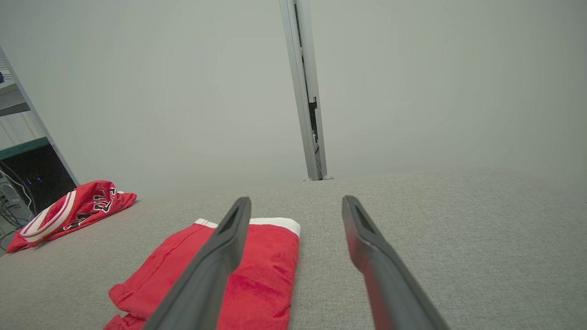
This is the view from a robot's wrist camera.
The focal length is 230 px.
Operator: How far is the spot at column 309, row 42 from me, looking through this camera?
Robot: 62.9 centimetres or so.
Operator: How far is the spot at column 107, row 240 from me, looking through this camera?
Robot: 37.9 centimetres or so.
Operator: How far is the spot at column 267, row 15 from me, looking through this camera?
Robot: 61.0 centimetres or so.
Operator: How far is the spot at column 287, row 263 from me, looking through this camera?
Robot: 23.3 centimetres or so.
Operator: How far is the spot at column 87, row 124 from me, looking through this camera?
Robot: 80.8 centimetres or so.
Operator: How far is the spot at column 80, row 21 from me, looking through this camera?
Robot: 66.3 centimetres or so.
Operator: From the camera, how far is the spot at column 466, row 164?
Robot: It's 69.5 centimetres away.
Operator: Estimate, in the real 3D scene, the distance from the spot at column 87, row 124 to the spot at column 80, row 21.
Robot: 33.9 centimetres or so.
